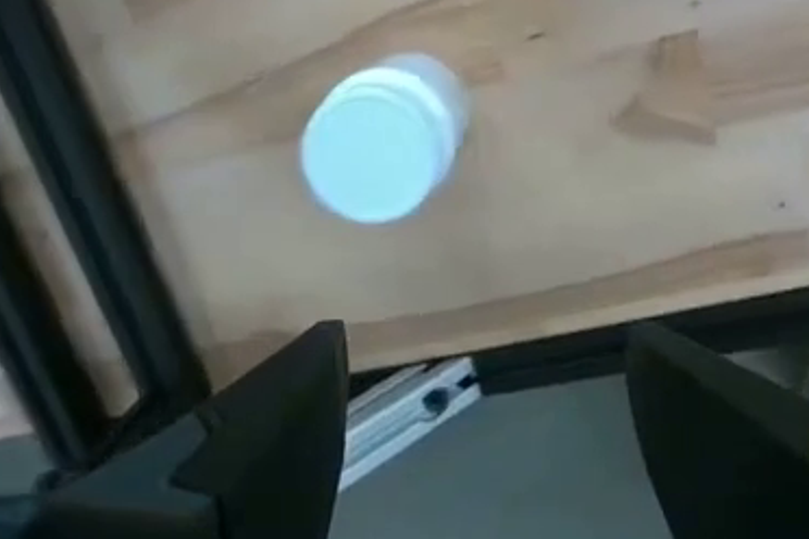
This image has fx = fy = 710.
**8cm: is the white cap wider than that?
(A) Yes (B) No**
(B) No

